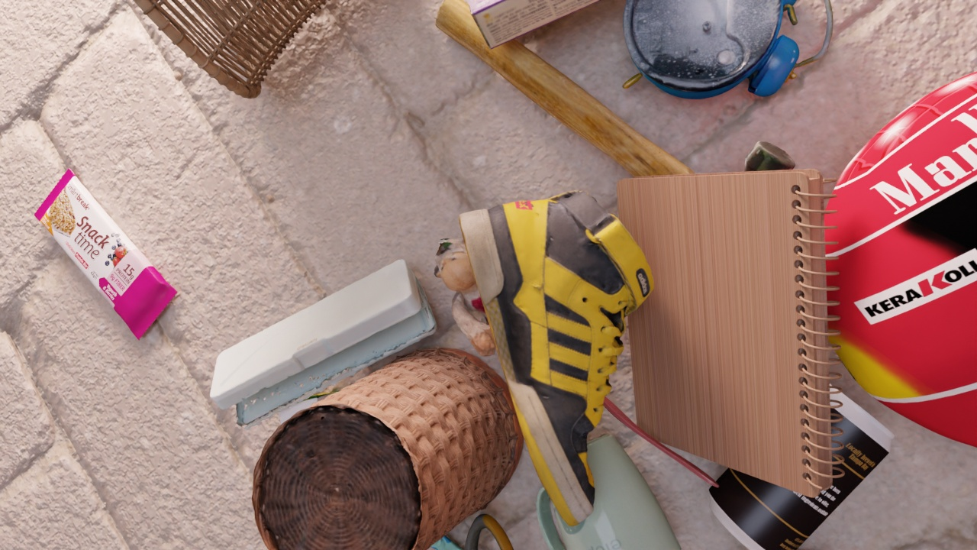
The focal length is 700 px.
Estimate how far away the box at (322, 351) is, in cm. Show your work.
Edges: (211, 399), (422, 293)
Real size ≈ 20.8 cm
Apparent size = √((422 − 211)² + (399 − 293)²) = 236 px
Distance = focal length × real size / apparent size = 700 × 20.8 / 236 = 61.7 cm
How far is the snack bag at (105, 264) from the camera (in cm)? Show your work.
Edges: (50, 191), (159, 315)
Real size ≈ 17.5 cm
Apparent size = √((159 − 50)² + (315 − 191)²) = 165 px
Distance = focal length × real size / apparent size = 700 × 17.5 / 165 = 74.2 cm
